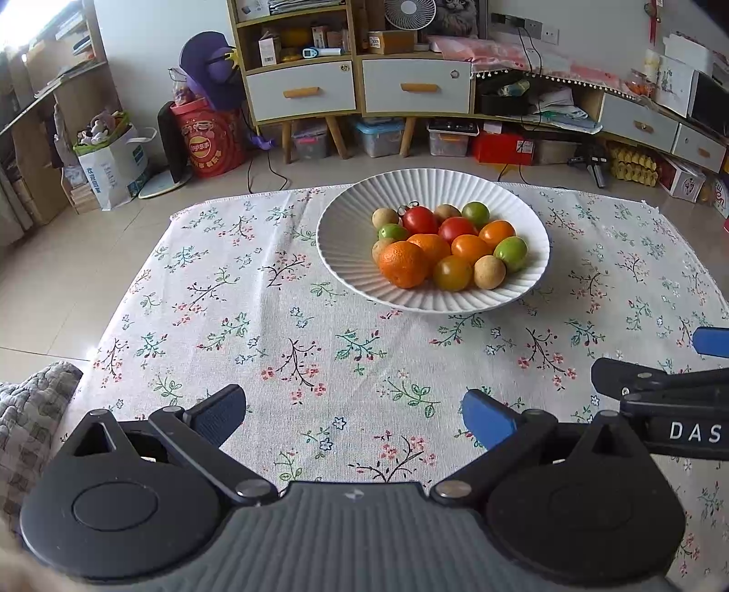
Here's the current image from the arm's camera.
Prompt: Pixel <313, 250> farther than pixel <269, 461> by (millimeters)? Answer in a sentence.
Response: It's 135 millimetres deeper.

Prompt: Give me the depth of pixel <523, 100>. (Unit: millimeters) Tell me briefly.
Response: 903 millimetres from the camera.

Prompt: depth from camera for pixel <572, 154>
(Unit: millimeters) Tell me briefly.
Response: Close to 1059 millimetres.

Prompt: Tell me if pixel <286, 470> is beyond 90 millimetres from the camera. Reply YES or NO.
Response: YES

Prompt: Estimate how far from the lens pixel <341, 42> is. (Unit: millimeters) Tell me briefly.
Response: Looks like 902 millimetres.

